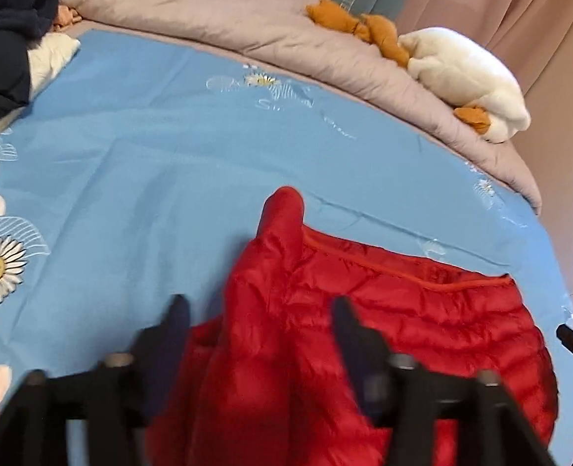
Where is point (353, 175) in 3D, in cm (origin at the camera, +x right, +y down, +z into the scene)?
(9.3, -7.8, 40.8)

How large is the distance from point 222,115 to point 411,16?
3.850ft

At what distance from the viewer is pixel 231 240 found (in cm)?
27.5

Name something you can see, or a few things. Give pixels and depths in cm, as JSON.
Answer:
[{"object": "red sleeve", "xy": [274, 277], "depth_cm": 16.8}, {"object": "blue floral bedsheet", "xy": [164, 148], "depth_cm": 30.6}, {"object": "grey duvet", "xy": [243, 16], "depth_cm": 50.7}]

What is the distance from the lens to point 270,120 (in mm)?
411

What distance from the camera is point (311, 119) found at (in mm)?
455

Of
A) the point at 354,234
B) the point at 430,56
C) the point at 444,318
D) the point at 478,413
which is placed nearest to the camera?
the point at 478,413

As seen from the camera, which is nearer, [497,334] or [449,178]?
[497,334]

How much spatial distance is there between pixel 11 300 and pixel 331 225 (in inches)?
12.68

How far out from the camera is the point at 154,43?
0.44m

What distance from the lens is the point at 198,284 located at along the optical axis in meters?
0.24

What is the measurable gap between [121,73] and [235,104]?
183 mm

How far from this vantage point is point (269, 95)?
17.98 inches

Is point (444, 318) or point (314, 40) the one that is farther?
point (314, 40)

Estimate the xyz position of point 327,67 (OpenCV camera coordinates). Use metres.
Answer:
(0.088, -0.332, 0.544)

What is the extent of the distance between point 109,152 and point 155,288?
163 millimetres

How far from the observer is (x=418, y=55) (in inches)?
26.41

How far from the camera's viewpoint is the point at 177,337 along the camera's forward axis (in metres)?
0.09
